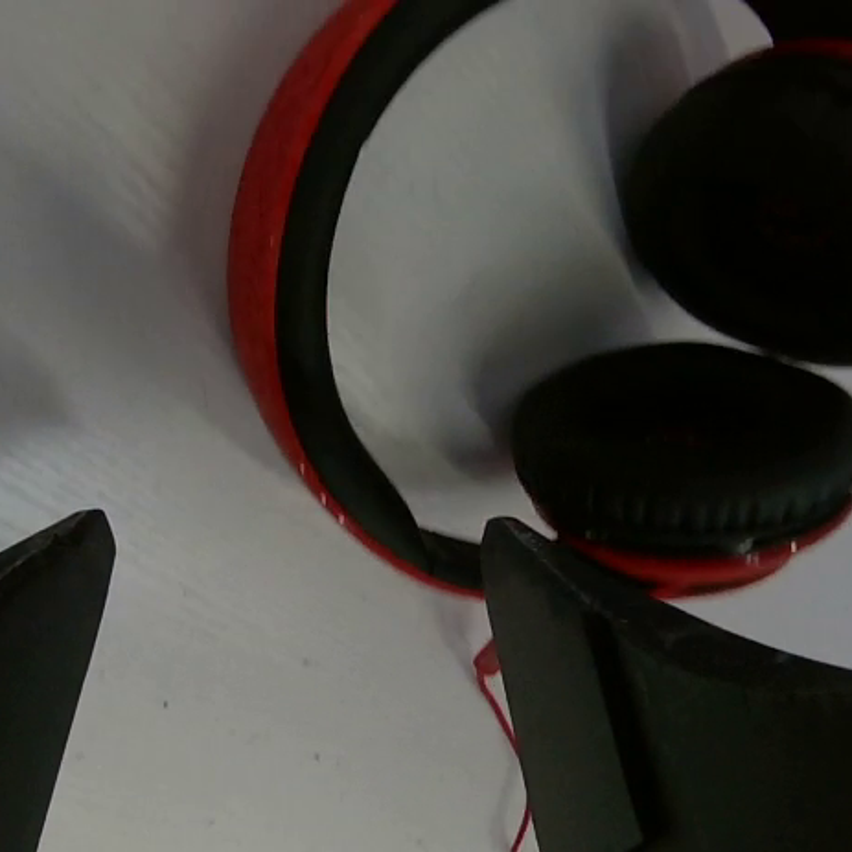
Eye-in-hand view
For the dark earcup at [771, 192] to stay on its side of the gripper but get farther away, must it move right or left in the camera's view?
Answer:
Right
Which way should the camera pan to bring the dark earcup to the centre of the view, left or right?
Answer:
Right
